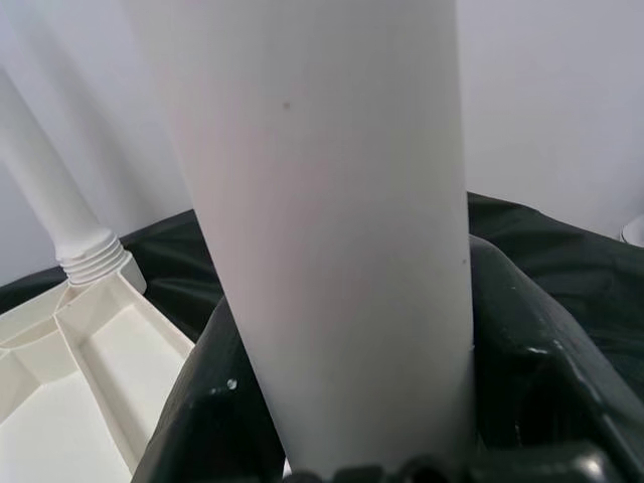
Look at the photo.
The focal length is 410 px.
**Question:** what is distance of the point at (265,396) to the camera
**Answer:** 2.4 inches

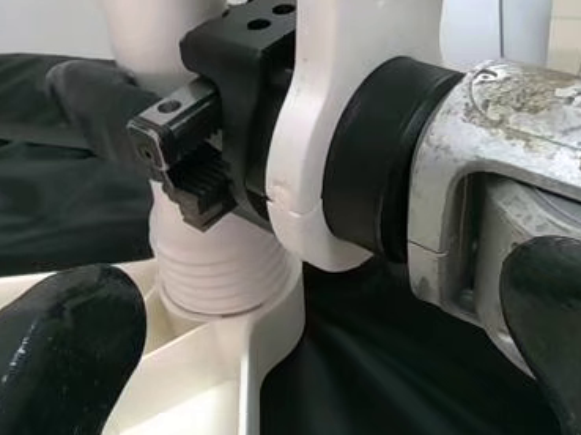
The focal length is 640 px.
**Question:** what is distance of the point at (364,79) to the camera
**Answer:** 5.8 inches

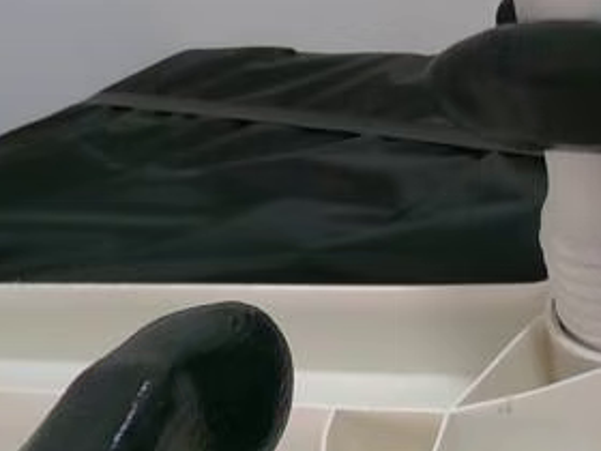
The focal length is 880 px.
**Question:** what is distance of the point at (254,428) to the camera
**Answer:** 3.7 inches

